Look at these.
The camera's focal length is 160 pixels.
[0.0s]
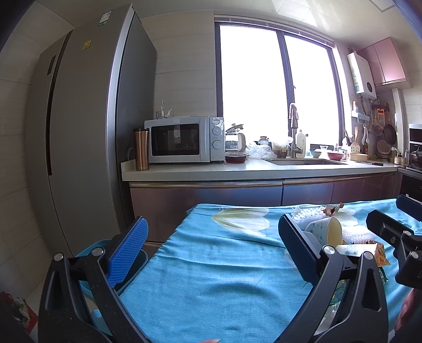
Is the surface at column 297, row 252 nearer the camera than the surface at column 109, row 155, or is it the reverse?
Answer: surface at column 297, row 252
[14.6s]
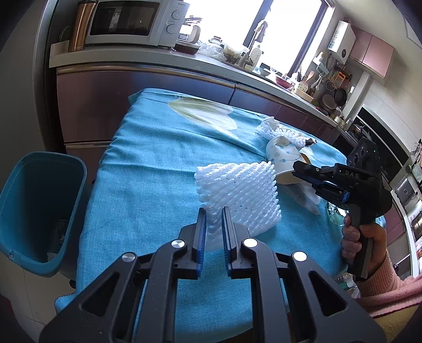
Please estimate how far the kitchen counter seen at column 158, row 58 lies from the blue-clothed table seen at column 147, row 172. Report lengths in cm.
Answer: 46.1
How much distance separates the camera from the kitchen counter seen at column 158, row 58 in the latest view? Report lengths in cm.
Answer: 42.3
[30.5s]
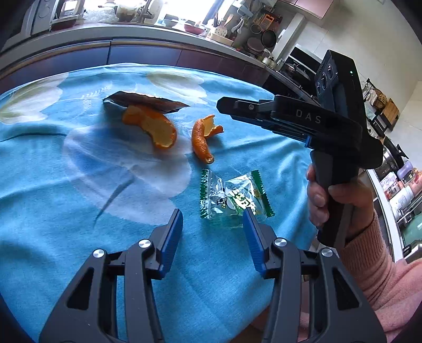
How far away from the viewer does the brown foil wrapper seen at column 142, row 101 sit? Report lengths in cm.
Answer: 15.8
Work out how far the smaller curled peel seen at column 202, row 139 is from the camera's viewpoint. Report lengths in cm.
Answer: 18.2
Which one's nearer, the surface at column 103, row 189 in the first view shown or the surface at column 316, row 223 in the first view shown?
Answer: surface at column 316, row 223 in the first view shown
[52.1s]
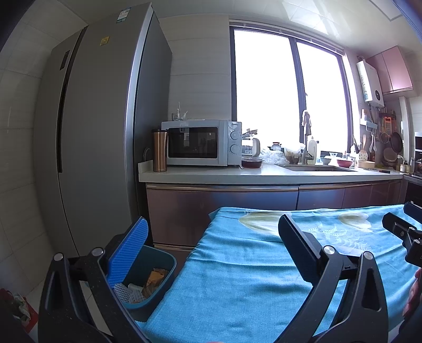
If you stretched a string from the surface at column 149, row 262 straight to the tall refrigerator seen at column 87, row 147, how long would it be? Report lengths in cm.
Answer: 58.5
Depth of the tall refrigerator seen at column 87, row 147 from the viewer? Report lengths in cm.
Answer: 58.4
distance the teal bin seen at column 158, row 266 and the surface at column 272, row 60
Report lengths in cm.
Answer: 174.4
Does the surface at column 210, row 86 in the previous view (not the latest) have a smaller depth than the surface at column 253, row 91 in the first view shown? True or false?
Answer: True
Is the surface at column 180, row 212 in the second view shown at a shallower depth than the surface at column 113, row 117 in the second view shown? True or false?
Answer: True
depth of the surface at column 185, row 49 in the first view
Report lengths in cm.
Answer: 109.1
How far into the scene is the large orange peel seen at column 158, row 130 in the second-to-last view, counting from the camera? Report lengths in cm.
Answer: 16.3
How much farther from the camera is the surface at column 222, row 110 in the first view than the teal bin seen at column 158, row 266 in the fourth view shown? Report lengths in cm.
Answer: 93.0
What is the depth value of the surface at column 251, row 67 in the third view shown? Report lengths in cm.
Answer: 114.2
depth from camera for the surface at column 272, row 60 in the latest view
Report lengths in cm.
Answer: 123.6
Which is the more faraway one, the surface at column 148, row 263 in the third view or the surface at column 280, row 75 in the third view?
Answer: surface at column 280, row 75 in the third view
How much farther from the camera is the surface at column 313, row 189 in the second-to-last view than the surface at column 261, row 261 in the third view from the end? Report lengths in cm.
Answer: 8.2
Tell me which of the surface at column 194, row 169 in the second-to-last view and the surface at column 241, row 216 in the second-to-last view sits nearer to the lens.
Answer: surface at column 241, row 216 in the second-to-last view
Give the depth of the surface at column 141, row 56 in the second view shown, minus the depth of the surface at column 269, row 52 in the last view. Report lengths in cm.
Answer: -83.0
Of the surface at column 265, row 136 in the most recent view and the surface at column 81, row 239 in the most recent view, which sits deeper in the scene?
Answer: surface at column 265, row 136 in the most recent view
